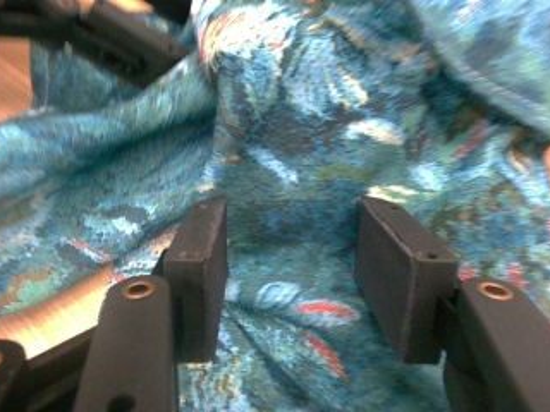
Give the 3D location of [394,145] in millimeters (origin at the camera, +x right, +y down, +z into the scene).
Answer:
(33, -17, 103)

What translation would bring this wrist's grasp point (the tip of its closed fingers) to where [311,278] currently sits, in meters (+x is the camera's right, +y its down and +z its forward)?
(0.005, 0.010, -0.016)

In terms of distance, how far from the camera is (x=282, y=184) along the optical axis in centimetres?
10.1

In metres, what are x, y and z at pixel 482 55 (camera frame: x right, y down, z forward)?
(0.062, -0.045, 0.114)

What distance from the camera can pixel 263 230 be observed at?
0.102 metres

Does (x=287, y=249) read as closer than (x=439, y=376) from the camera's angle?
No

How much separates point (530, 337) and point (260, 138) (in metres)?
0.077

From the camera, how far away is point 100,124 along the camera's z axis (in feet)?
0.367

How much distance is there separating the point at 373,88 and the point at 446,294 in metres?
0.059

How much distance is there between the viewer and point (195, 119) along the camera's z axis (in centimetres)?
12.4

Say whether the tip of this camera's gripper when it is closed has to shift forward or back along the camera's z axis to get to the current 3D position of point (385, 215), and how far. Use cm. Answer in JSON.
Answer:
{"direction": "back", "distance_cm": 2.2}

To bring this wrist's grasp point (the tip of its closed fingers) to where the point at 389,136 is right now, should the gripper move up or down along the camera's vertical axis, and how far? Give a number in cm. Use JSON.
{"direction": "up", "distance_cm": 2.8}

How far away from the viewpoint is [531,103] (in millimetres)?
101

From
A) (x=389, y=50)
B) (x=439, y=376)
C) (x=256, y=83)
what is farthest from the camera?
(x=389, y=50)

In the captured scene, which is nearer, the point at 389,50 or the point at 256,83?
the point at 256,83

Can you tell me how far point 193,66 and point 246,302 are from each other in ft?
0.244

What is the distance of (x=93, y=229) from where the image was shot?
10.9 cm

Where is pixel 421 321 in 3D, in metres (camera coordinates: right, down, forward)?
(0.029, 0.023, 0.075)

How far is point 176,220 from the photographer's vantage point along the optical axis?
0.361 feet

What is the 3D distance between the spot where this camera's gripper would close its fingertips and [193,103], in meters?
0.051

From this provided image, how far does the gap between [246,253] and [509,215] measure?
67 mm

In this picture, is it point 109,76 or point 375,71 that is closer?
point 375,71

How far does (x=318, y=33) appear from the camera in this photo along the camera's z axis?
0.407ft

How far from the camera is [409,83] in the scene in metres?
0.107

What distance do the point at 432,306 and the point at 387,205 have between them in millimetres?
29

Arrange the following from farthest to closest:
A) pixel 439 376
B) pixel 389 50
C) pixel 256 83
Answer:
pixel 389 50
pixel 256 83
pixel 439 376

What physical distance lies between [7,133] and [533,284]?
0.499 ft
